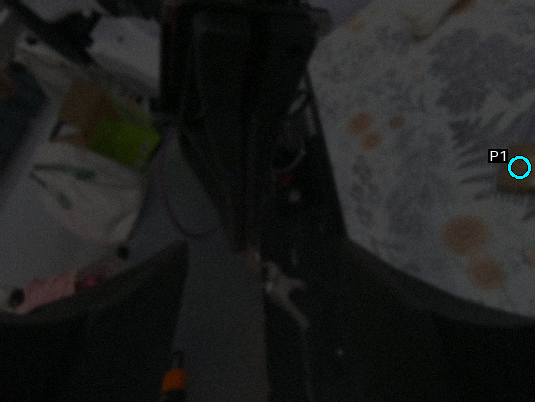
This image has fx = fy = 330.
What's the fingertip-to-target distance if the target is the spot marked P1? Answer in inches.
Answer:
around 10.6 inches
